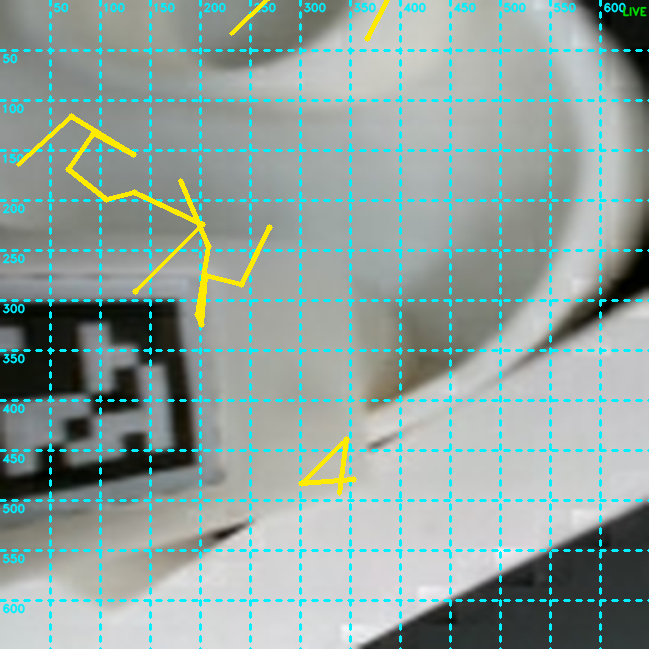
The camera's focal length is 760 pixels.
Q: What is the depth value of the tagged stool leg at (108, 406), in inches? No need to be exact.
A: 3
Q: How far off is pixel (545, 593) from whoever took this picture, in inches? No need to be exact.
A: 6
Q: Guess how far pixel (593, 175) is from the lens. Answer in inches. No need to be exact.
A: 4
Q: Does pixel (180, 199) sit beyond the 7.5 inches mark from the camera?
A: no
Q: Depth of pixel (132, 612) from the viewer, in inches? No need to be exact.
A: 5
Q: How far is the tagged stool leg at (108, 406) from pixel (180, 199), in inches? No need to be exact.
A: 3
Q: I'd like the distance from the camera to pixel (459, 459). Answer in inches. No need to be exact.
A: 4
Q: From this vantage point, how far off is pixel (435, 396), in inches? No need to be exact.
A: 4
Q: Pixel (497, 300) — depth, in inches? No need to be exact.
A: 5
